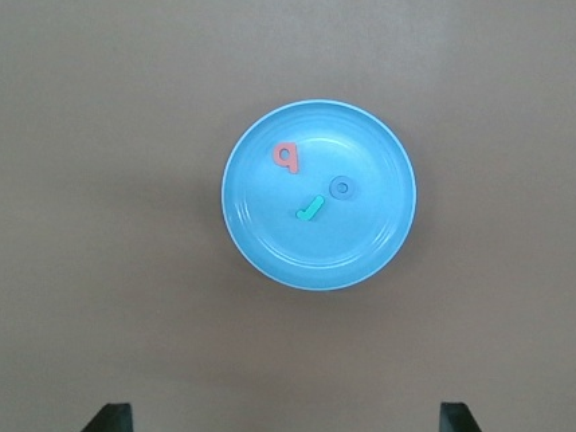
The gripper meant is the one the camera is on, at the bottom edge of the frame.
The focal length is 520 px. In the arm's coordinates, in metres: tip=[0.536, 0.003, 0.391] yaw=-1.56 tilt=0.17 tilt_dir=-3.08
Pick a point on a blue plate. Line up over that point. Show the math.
Blue plate: pixel (318, 185)
Going straight down, the gripper lands at: (307, 179)
Offset right in the image ≈ 0.012 m
Offset up in the image ≈ -0.006 m
Image right, in the arm's axes = (cos(yaw), sin(yaw)) = (cos(-1.56), sin(-1.56)) = (0.011, -1.000)
Image up, in the arm's axes = (-sin(yaw), cos(yaw)) = (1.000, 0.011)
Move = offset right * image right + offset up * image up = 0.012 * (0.011, -1.000) + (-0.006) * (1.000, 0.011) = (-0.006, -0.012) m
Goal = tip + move = (0.536, 0.003) + (-0.006, -0.012) = (0.530, -0.009) m
Distance to move = sqrt((-0.006)^2 + (-0.012)^2) = 0.013 m
Lined up to begin with (within 0.02 m)? 0.013 < 0.02, so yes
